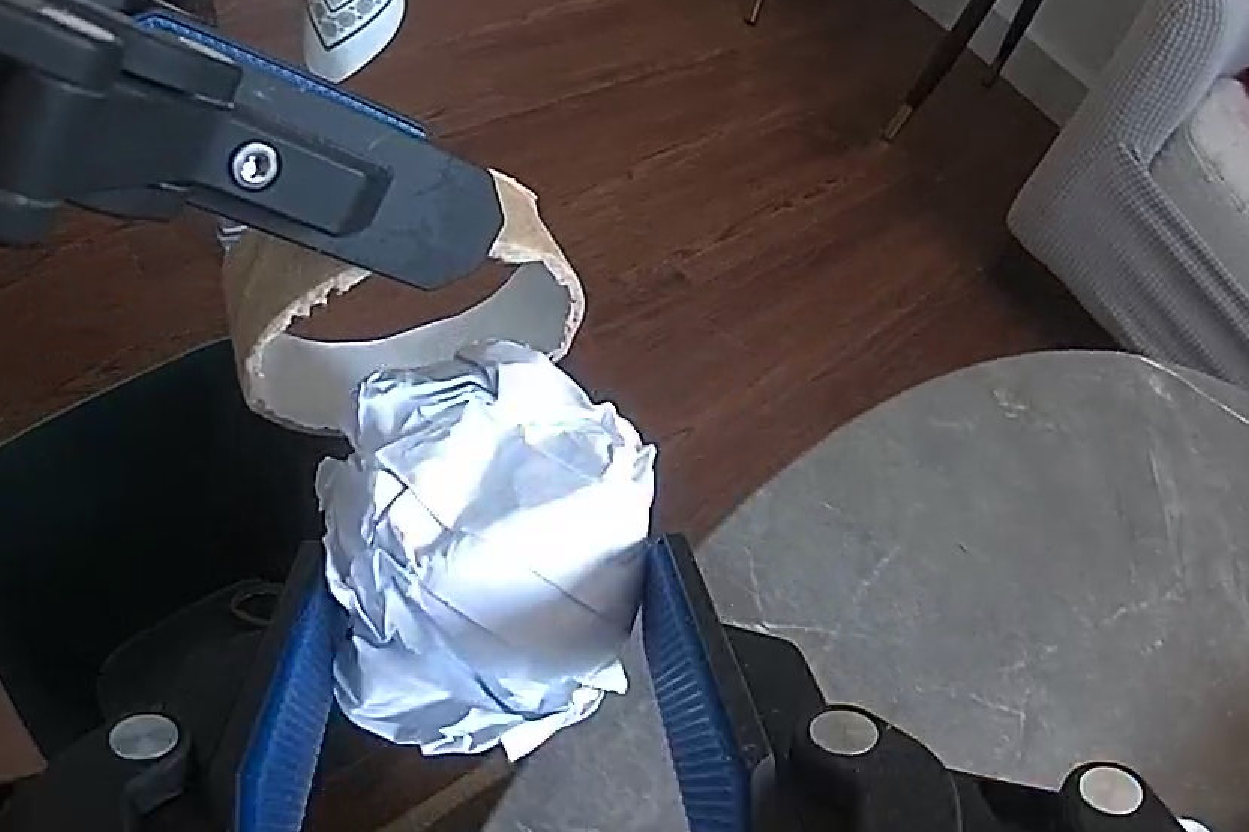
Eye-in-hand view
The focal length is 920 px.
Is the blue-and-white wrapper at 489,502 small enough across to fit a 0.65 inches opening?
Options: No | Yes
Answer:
No
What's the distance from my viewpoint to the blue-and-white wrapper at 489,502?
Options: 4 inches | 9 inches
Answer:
4 inches
